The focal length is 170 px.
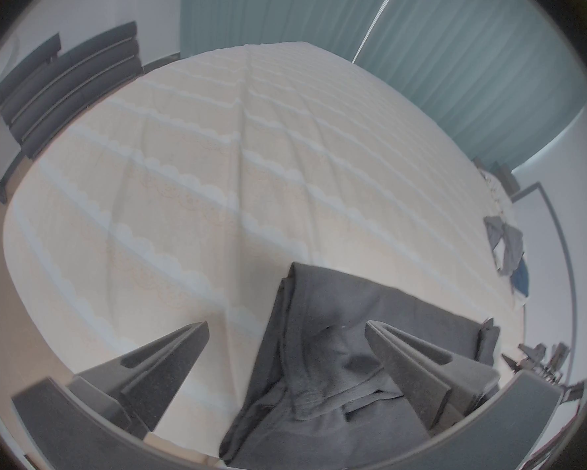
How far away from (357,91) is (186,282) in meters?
0.64

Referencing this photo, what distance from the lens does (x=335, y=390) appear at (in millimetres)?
115

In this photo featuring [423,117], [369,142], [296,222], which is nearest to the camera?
[296,222]

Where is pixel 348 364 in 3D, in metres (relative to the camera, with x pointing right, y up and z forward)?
(0.051, -0.117, 0.129)

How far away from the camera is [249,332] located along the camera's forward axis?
0.12m

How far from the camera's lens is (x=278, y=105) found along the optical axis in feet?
0.82

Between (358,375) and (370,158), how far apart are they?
0.30 meters

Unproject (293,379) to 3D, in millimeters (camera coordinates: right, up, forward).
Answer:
(1, -115, 110)

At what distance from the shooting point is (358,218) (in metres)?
0.20

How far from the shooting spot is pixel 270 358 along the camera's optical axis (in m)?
0.11

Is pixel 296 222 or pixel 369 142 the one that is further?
pixel 369 142

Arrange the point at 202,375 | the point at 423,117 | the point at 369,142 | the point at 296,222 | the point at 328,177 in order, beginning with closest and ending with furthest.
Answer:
the point at 202,375, the point at 296,222, the point at 328,177, the point at 369,142, the point at 423,117

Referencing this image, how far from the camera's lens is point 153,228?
0.12 m

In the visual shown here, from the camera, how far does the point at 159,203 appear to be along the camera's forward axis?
0.438 ft

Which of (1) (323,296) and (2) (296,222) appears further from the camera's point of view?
(2) (296,222)

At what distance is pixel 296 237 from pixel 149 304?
0.14m

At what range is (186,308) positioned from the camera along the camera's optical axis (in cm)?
11.1

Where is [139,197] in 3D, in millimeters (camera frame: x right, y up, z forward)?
(-150, 39, 128)

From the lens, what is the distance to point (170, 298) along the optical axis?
109 millimetres

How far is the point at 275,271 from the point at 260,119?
21.4cm

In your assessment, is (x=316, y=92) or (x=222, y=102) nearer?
(x=222, y=102)

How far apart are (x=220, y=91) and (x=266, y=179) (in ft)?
0.71

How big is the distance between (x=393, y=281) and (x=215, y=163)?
24.5 cm
